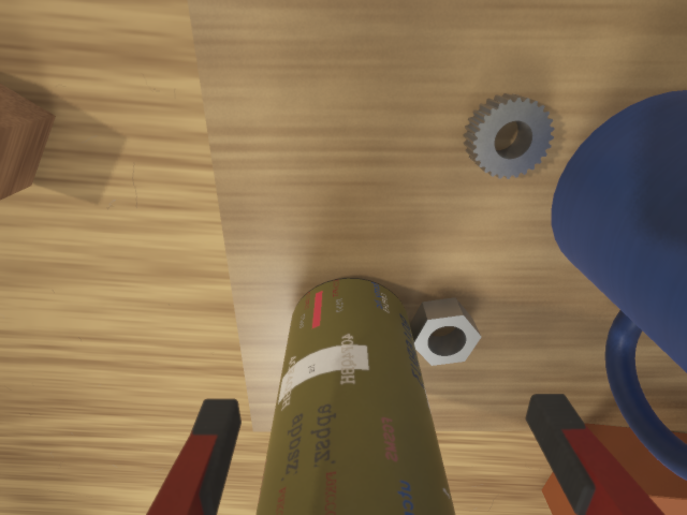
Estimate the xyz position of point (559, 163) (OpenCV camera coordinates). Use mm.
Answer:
(81, -35, 152)

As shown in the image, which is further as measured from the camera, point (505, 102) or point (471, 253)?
point (471, 253)

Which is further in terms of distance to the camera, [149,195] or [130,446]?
[130,446]

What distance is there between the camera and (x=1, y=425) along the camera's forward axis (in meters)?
0.218

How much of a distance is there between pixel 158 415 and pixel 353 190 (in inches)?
6.37

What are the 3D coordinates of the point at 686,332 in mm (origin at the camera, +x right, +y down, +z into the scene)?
(84, 18, 99)

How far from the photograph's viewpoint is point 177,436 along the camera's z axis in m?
0.223

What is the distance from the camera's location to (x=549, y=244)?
0.168 metres

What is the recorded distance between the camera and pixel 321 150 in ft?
0.490

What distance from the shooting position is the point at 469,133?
0.470ft

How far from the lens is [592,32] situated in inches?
5.18

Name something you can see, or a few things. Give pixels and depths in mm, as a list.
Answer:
- nut [449, 342]: 185 mm
- can [352, 412]: 108 mm
- gear [524, 142]: 141 mm

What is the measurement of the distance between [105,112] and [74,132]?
0.015 metres

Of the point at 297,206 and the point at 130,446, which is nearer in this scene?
the point at 297,206

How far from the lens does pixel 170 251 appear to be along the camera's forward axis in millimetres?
169

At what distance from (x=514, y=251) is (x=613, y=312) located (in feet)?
0.198

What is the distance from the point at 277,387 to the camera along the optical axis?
0.205 meters

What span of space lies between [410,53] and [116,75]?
100 mm
